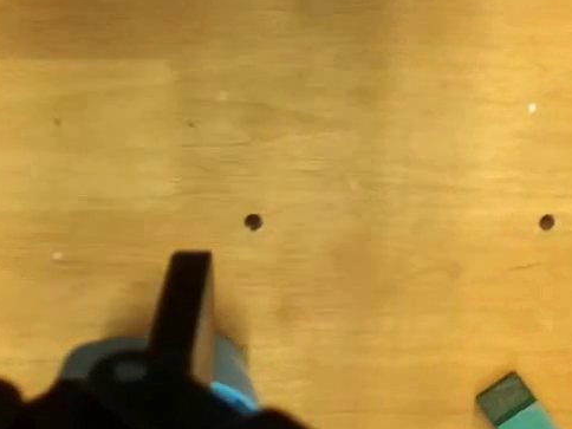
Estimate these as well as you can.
Question: Tell me the distance from the viewpoint to the point at [119, 85]. In centimeters, please.
Answer: Roughly 44.6 cm.

Question: Estimate the distance from the camera to the point at [362, 7]. In centimeters, please.
Answer: Roughly 44.8 cm.

Question: Please tell me the depth of the point at [348, 4] as seen from the camera. In centimeters, please.
Answer: Roughly 44.7 cm.

Question: How far is the point at [143, 255] from where the picture was taken in centimeters?
Answer: Roughly 45.9 cm.

Question: How far into the scene is the point at [116, 104], counting from the camera in centimeters?
Answer: Roughly 44.7 cm.

